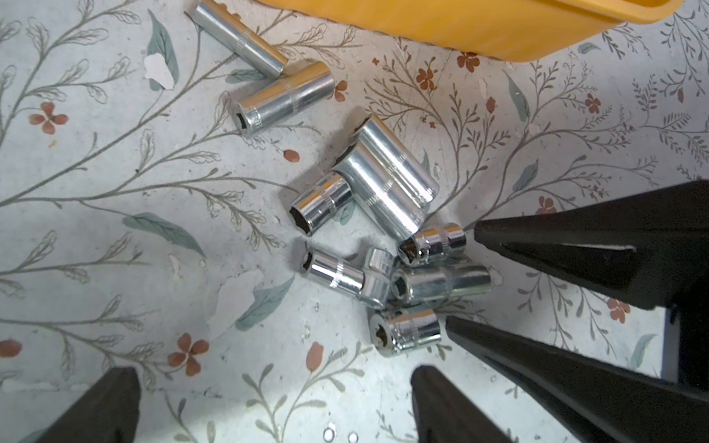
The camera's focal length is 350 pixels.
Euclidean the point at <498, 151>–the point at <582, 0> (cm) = 7.9
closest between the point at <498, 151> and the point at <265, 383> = point at <265, 383>
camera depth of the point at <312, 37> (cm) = 16.9
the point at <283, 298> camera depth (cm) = 15.2
